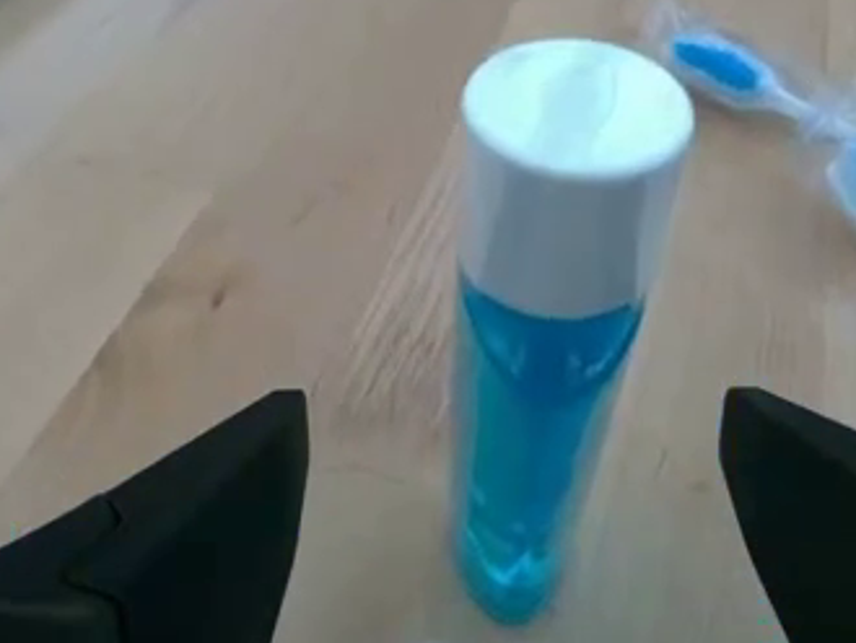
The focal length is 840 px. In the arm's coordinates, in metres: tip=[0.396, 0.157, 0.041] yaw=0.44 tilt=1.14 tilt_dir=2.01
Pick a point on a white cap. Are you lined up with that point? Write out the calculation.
White cap: at (571, 185)
Where the gripper would land if it went straight down: (510, 416)
Offset right in the picture ~ 0.003 m
Offset up in the picture ~ -0.006 m, after correcting for the viewing angle (in raw pixels, the point is above the landing spot)
Picture right, in the arm's axes = (cos(yaw), sin(yaw)) = (cos(0.44), sin(0.44)) = (0.905, 0.426)
Picture up, in the arm's axes = (-sin(yaw), cos(yaw)) = (-0.426, 0.905)
Move = offset right * picture right + offset up * picture up = 0.003 * (0.905, 0.426) + (-0.006) * (-0.426, 0.905) = (0.005, -0.004) m
New position = tip + move = (0.396, 0.157) + (0.005, -0.004) = (0.401, 0.153) m
Distance to move = sqrt(0.005**2 + (-0.004)**2) = 0.006 m
Lined up (within 0.02 m)? 0.006 < 0.02, so yes
